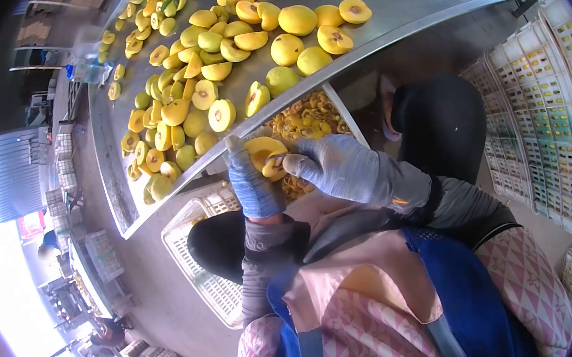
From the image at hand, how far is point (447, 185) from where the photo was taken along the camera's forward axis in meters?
0.228

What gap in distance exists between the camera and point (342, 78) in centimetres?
67.8

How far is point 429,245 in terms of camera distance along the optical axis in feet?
0.616

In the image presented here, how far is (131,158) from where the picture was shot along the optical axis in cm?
59.5

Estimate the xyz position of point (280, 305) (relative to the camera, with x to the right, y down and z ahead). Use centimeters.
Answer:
(-0.9, 16.2, 23.6)

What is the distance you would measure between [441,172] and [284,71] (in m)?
0.312

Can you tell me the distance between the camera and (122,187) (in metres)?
0.663

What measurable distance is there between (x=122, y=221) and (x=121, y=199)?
8.9cm

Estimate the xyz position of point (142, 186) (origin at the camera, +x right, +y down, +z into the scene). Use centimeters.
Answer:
(-45.2, 2.3, 56.1)

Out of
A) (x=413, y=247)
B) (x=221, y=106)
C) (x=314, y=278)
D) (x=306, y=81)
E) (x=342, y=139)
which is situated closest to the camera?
(x=413, y=247)

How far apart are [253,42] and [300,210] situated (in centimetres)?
38.9

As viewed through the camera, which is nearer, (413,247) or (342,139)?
(413,247)

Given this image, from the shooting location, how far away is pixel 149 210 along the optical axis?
519mm

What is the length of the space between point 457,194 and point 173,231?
980mm

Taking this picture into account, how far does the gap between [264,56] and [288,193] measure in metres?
0.465

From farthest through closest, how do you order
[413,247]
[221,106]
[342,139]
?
1. [221,106]
2. [342,139]
3. [413,247]

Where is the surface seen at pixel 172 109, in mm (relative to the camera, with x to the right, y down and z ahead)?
(-255, -155, 412)

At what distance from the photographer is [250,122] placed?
367 mm

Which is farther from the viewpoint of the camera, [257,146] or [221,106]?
[221,106]

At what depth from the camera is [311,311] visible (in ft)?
0.688

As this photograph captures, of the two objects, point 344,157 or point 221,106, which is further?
point 221,106

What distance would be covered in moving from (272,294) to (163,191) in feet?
1.183

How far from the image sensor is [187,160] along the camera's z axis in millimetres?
467
